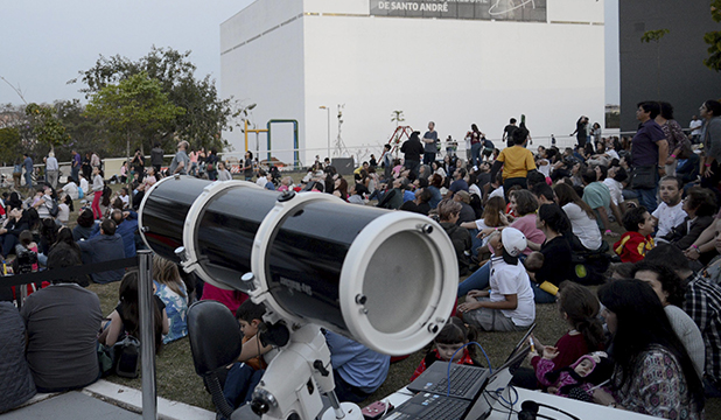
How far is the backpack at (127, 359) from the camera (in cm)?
466.4
